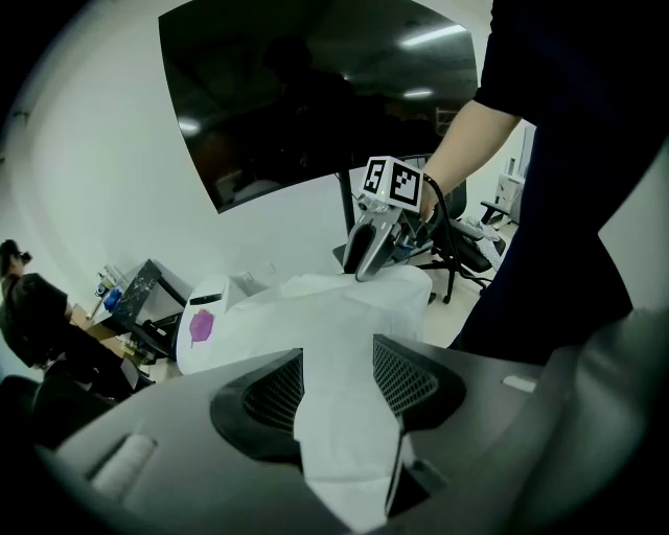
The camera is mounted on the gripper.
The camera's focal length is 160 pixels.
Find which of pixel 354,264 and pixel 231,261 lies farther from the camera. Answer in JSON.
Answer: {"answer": "pixel 231,261"}
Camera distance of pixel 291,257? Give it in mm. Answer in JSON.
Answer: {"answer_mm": 1114}
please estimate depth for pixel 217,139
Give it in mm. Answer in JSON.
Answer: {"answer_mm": 290}
